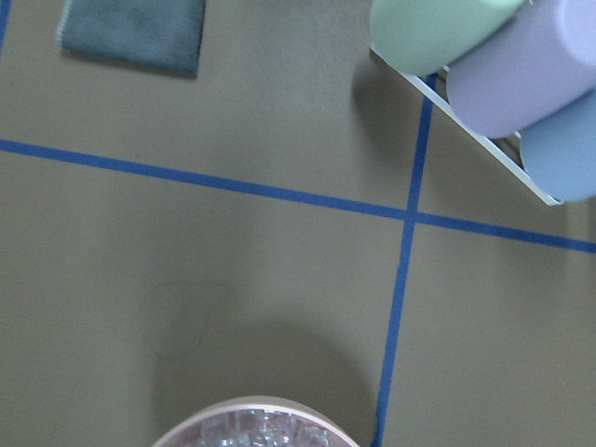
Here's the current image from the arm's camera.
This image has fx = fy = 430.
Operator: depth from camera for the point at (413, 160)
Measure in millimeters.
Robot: It's roughly 402mm from the lens.
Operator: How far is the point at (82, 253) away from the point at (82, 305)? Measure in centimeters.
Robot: Roughly 4.6cm.
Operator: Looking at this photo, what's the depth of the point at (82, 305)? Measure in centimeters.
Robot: Roughly 38.3cm.
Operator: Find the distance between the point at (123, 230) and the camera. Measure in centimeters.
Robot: Estimated at 38.8cm.
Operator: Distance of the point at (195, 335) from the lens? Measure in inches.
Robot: 15.2in, roughly.
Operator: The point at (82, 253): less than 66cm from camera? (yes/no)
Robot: yes
